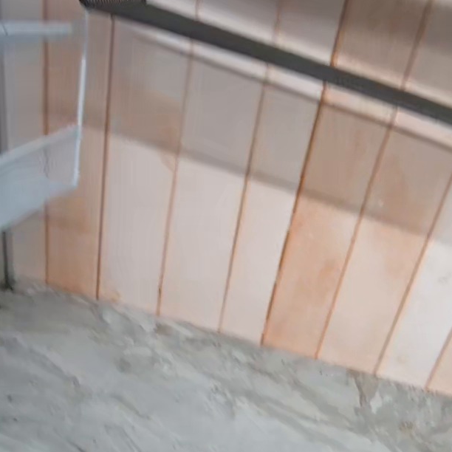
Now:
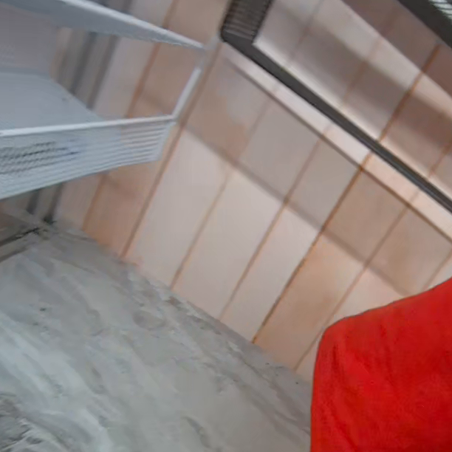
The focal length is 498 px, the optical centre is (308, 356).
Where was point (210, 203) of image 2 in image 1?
[167, 205]
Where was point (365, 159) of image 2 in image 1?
[322, 91]
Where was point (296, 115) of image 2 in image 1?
[227, 67]
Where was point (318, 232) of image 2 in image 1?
[295, 194]
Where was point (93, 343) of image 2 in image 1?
[75, 416]
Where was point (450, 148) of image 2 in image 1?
[421, 35]
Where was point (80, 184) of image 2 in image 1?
[23, 235]
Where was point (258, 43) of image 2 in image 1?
out of view
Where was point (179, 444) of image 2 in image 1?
out of view
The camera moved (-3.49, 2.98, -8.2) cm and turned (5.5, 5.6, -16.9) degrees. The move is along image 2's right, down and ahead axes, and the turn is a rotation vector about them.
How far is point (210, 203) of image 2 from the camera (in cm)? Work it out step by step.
Same point in image 1: (167, 205)
Lens distortion: small, but non-square pixels can throw off triangulation
Depth ≈ 57.8 cm
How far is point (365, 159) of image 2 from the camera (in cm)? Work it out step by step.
Same point in image 1: (322, 91)
Lens distortion: small, but non-square pixels can throw off triangulation
Depth ≈ 54.8 cm
